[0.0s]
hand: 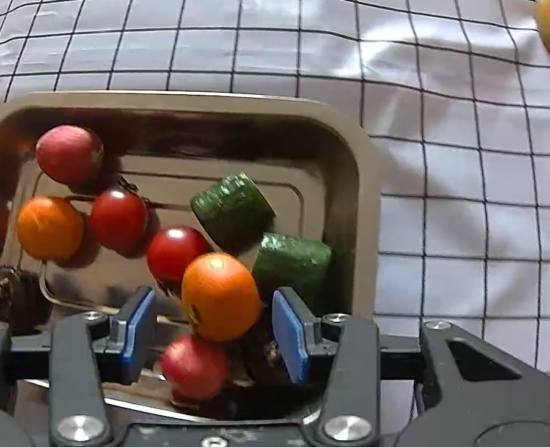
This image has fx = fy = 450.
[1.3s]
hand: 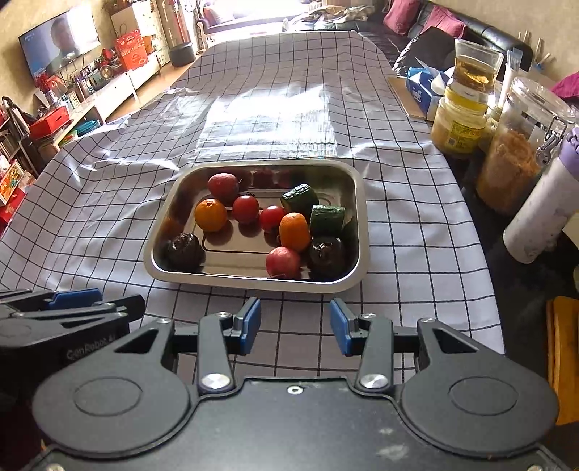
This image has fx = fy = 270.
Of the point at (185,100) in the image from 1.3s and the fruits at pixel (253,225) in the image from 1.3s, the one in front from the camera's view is the fruits at pixel (253,225) in the image from 1.3s.
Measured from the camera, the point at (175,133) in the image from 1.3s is 50 cm away.
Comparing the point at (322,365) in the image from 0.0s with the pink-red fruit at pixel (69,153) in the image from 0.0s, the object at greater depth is the pink-red fruit at pixel (69,153) in the image from 0.0s.
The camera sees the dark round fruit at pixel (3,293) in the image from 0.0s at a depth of 24 cm.
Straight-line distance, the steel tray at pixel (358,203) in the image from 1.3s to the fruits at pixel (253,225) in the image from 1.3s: 13 cm.
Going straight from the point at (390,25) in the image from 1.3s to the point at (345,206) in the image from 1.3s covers 343 cm.
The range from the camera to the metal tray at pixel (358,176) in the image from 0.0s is 24 cm.
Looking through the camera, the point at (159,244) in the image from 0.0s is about 24 cm away.
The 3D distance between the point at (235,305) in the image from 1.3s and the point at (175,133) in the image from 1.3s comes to 41 cm.
